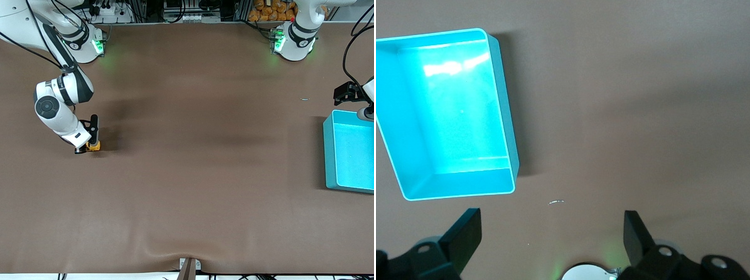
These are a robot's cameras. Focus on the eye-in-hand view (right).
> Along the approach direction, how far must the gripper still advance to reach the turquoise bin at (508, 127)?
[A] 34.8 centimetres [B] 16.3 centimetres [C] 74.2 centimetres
[A]
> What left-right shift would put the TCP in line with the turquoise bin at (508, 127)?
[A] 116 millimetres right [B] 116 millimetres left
[B]
